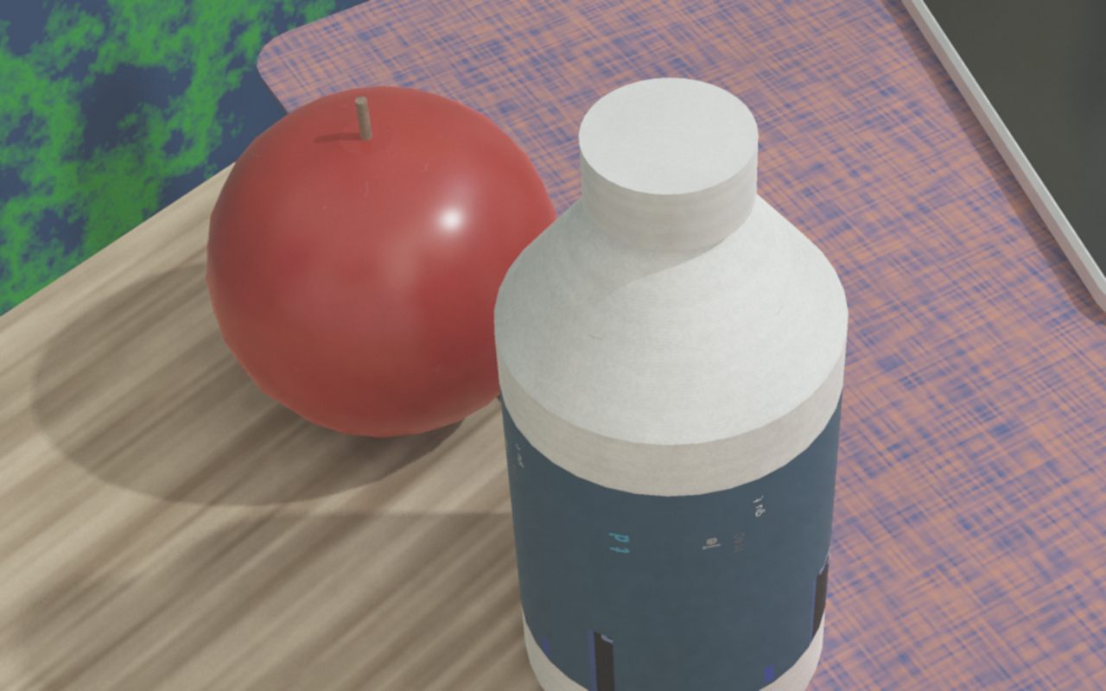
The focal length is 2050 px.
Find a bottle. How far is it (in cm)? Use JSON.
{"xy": [671, 411], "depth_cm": 35.1}
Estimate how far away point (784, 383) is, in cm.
35.5
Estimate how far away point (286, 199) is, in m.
0.440
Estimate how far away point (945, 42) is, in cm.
56.6
